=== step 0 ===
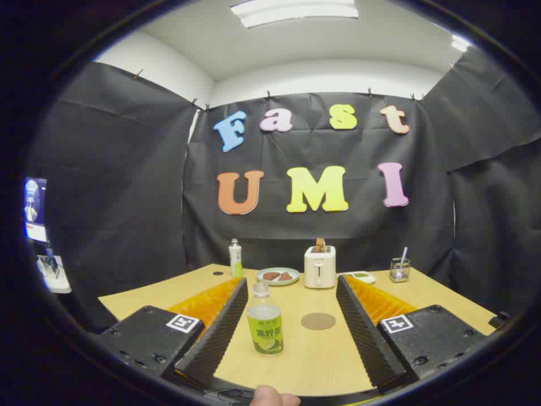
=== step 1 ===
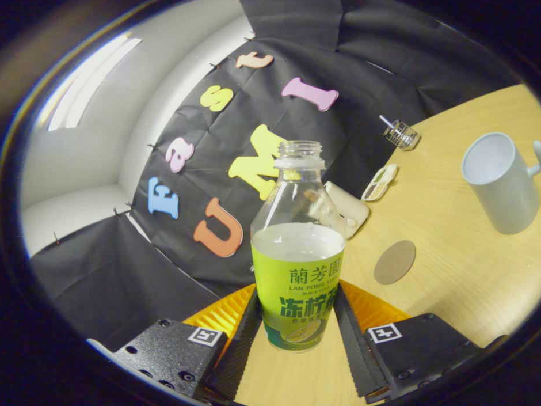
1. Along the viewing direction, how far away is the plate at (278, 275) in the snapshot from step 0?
around 772 mm
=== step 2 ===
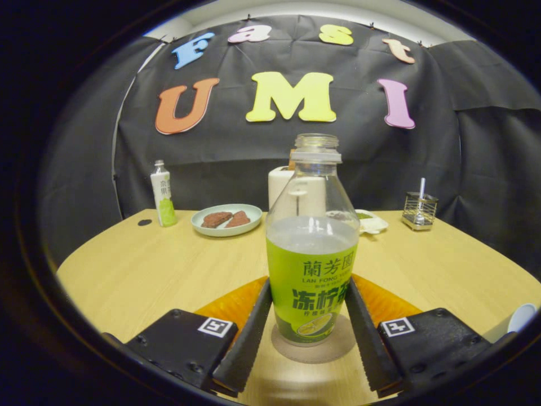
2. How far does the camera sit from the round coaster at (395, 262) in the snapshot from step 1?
around 272 mm
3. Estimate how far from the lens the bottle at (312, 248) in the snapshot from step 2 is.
around 98 mm
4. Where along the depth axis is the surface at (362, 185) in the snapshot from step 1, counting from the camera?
around 739 mm
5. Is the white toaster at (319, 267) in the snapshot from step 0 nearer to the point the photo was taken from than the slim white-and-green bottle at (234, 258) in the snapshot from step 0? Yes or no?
yes
